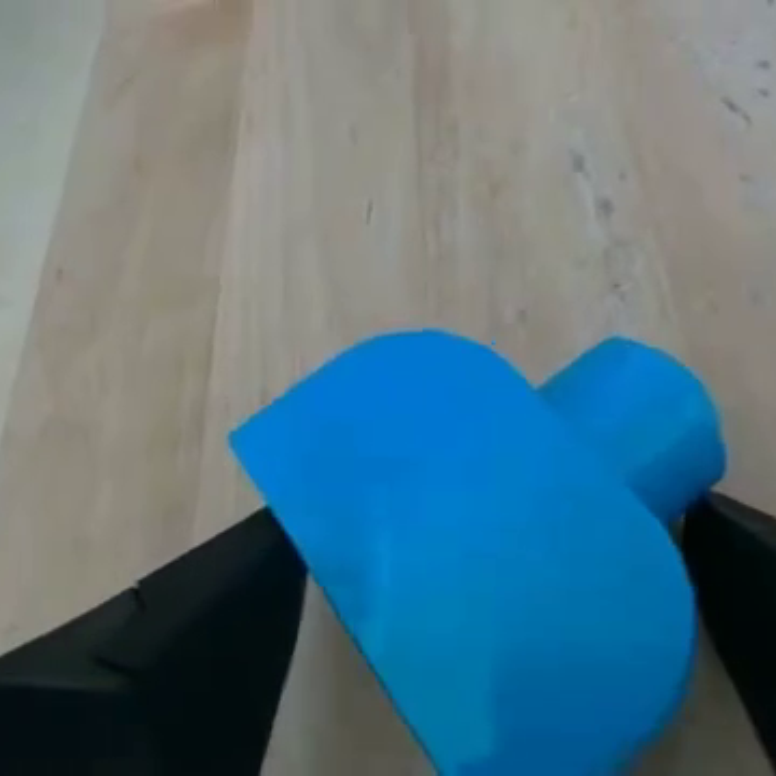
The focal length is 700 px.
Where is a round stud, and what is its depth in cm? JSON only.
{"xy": [649, 421], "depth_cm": 9.0}
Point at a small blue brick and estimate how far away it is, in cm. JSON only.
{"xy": [477, 548], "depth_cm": 7.5}
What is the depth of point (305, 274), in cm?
14.9
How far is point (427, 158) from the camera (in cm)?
15.7
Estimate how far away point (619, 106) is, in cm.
15.2
